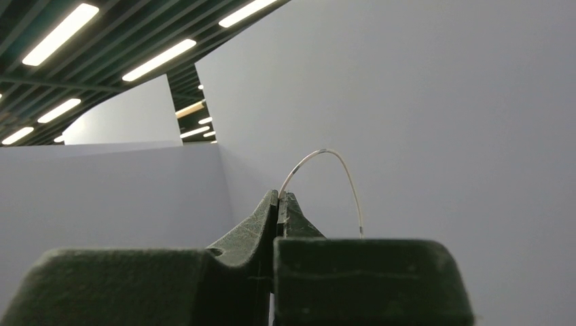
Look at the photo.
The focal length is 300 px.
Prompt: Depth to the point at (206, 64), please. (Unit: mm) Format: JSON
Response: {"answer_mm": 1085}

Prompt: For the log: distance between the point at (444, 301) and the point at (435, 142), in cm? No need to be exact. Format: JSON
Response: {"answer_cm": 71}

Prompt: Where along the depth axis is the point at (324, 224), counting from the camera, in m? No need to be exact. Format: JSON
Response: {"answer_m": 0.88}

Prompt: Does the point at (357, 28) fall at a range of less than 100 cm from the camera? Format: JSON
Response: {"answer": true}

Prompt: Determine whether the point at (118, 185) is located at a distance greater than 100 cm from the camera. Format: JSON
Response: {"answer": false}

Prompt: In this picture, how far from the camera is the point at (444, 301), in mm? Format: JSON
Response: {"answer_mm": 29}

